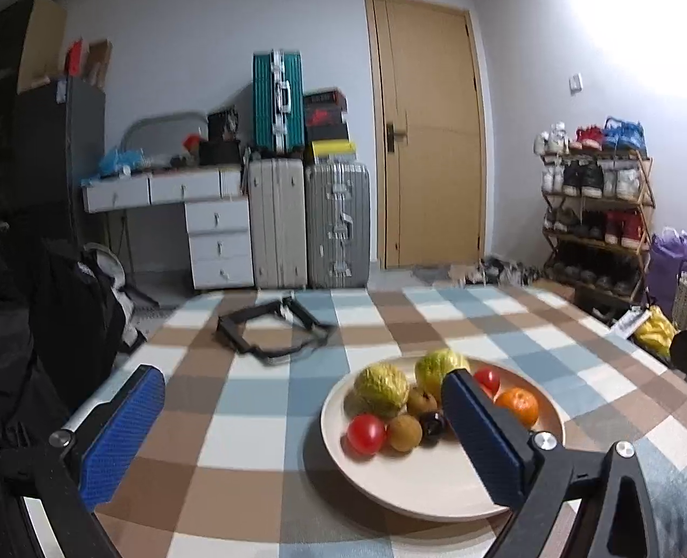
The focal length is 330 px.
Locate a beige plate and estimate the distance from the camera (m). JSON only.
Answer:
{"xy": [419, 495], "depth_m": 0.182}

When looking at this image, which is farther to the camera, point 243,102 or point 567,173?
point 243,102

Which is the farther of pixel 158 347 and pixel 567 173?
pixel 567 173

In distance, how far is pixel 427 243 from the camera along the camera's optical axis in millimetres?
2505

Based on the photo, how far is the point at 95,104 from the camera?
1.496 meters

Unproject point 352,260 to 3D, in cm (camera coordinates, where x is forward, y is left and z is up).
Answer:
(183.7, -4.8, 10.0)

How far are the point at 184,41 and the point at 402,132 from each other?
5.605ft

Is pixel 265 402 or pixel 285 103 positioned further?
pixel 285 103

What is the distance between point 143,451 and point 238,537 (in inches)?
4.45

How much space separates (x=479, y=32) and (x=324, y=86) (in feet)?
5.110

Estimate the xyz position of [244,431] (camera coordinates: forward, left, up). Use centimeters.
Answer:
(24.5, 7.9, -12.8)

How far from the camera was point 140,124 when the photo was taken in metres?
1.740

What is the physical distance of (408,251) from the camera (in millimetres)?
2486

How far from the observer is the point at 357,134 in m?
2.153

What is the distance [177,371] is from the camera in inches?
12.73

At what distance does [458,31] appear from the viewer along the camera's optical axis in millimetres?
2069

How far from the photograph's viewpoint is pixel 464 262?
263.2 cm

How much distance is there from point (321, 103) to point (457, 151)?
3.839 ft
